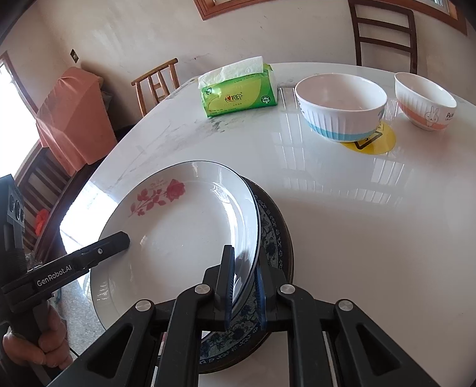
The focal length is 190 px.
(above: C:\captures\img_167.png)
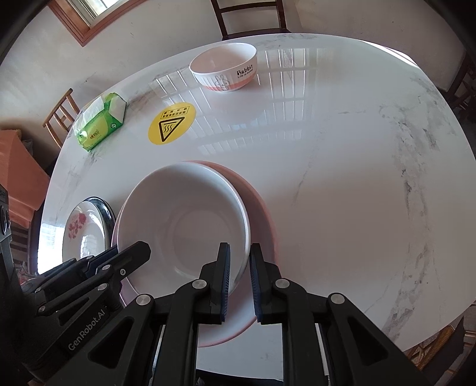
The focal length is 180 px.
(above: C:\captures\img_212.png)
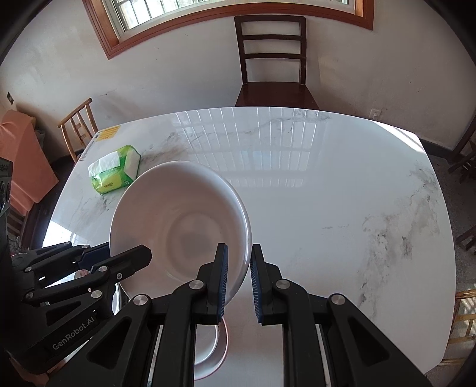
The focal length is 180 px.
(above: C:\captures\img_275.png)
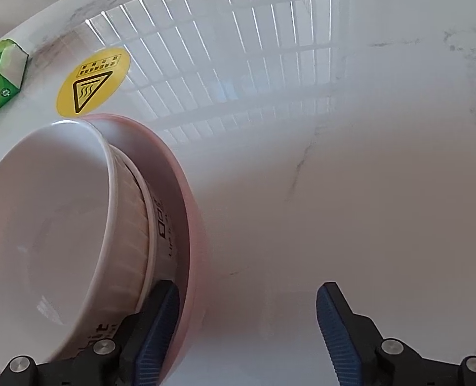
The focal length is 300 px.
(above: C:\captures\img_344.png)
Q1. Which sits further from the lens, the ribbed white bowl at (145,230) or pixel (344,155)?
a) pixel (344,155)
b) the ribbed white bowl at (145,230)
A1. a

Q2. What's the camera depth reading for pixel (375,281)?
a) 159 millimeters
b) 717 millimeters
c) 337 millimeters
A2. a

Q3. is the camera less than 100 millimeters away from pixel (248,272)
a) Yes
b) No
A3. b

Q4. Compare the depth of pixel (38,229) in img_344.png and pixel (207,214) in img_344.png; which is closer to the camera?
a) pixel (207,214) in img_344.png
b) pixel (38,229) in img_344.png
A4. b

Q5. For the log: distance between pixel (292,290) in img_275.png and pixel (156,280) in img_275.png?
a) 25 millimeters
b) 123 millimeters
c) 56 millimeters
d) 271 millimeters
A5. b

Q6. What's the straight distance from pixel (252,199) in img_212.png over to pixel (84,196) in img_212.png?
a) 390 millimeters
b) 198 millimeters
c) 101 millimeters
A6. a

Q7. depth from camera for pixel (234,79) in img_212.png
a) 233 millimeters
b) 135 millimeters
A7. a

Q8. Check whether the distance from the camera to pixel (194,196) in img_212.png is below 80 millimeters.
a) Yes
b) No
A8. b

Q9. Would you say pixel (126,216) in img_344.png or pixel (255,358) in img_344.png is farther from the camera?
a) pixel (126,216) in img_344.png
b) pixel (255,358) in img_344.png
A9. b

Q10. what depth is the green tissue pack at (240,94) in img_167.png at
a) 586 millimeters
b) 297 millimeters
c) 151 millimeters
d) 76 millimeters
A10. b

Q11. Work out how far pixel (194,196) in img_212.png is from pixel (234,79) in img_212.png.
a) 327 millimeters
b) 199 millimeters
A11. b

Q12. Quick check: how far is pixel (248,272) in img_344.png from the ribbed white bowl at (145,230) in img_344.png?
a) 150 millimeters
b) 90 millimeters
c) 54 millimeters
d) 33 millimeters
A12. b

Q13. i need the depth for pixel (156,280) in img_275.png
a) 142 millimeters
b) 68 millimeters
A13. a

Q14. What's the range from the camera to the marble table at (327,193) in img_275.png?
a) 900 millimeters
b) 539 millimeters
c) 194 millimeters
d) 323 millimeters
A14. d

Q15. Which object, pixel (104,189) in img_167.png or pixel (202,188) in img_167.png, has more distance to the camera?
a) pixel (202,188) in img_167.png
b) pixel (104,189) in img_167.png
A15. b

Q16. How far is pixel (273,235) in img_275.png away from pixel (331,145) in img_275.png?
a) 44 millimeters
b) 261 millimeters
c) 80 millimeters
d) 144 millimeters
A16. b

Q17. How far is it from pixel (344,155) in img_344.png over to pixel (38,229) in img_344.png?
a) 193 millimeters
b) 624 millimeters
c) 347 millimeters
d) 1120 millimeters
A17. a

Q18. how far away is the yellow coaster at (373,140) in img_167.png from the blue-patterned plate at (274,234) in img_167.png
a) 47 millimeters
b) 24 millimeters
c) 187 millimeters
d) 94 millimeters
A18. c

